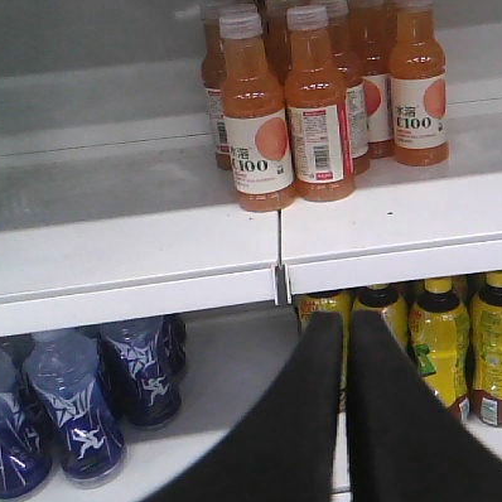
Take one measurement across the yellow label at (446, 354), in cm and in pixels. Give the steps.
Actual size ≈ 5.7 cm
Edge pixels: (415, 354), (466, 354)
Size in the image = 466 - 415 = 51 px
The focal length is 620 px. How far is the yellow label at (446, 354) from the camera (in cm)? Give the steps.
Depth = focal length * actual size / size in the image = 620 * 5.7 / 51 = 69.3 cm
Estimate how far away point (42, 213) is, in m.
0.700
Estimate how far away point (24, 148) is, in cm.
83.8
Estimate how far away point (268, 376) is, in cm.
87.2
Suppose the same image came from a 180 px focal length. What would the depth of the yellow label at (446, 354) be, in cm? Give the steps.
Depth = focal length * actual size / size in the image = 180 * 5.7 / 51 = 20.1 cm
